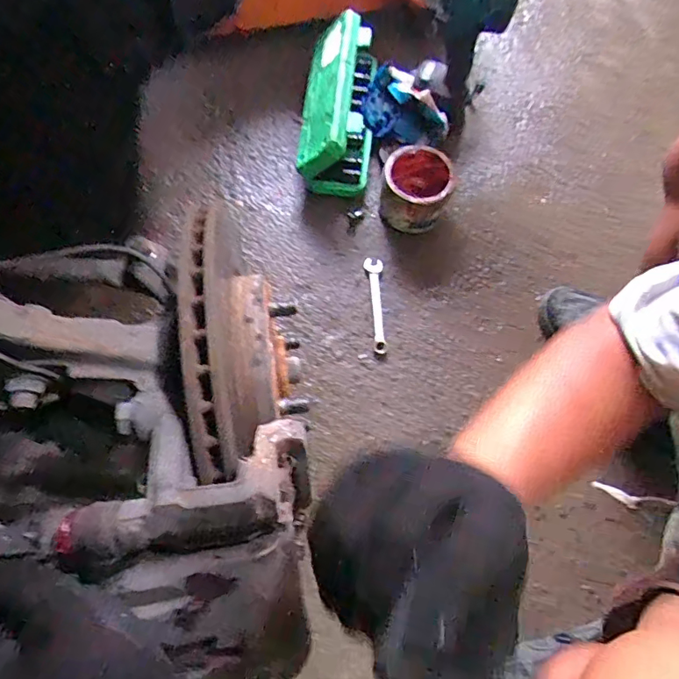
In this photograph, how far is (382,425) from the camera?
0.669 metres

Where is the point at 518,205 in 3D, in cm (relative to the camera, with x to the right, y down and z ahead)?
(29.0, -21.6, 80.9)

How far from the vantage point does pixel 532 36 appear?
940 millimetres

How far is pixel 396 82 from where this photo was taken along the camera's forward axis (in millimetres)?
767

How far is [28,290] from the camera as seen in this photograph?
0.419m

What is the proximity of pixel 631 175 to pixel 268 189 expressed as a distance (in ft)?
1.983

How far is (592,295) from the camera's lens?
716mm

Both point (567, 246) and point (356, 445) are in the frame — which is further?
point (567, 246)

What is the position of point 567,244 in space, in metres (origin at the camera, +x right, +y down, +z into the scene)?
(0.355, -0.149, 0.782)

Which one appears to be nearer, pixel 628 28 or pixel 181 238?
pixel 181 238

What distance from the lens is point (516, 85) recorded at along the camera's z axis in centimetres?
88.6

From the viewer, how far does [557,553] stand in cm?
63.2

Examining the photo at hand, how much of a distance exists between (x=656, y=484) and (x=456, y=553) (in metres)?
0.501

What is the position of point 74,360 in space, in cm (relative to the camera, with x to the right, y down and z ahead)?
(-14.6, 1.2, 27.5)

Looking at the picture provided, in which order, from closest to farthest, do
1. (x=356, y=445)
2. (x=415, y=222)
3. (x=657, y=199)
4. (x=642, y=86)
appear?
1. (x=356, y=445)
2. (x=415, y=222)
3. (x=657, y=199)
4. (x=642, y=86)

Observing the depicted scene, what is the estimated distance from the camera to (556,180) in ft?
2.727

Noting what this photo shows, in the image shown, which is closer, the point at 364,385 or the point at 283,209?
the point at 364,385

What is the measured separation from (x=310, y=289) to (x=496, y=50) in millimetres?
585

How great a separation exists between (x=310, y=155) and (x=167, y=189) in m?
0.227

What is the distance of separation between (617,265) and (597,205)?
0.386 feet

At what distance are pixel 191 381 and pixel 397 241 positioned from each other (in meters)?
0.569

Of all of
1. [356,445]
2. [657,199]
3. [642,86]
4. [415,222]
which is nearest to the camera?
[356,445]

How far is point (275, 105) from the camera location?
822mm
